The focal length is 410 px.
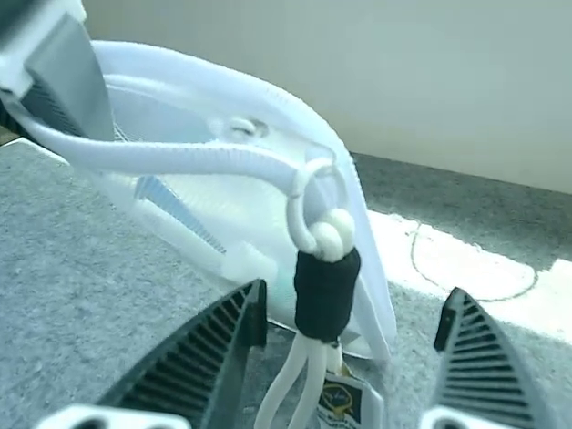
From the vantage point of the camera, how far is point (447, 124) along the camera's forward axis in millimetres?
427

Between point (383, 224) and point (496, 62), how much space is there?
181 mm

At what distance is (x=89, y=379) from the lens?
0.27 meters

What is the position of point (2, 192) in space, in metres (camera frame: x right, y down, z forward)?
(-0.330, -0.025, 0.486)

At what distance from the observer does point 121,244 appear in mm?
385

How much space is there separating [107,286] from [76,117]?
0.764 feet

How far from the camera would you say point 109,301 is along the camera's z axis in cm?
32.6

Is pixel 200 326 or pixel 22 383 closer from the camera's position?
pixel 200 326

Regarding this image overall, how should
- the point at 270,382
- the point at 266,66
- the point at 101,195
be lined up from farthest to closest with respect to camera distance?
the point at 266,66
the point at 101,195
the point at 270,382

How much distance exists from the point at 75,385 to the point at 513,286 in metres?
0.31

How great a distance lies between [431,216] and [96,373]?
11.89 inches

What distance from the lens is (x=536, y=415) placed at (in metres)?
0.08

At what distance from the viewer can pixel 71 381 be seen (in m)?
0.27

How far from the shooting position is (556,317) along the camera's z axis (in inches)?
10.94

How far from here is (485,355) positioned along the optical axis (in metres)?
0.09

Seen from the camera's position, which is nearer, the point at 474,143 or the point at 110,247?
the point at 110,247

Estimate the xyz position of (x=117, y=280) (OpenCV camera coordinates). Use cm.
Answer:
(-13.9, 5.5, 34.5)

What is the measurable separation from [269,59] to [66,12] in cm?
40.2

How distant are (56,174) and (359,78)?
1.251 feet

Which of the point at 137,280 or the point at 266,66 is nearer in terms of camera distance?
the point at 137,280

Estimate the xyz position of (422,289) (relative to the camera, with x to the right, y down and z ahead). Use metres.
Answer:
(0.103, 0.057, 0.309)

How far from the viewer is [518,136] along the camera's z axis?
0.40m

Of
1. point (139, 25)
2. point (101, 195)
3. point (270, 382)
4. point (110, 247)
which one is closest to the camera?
point (270, 382)
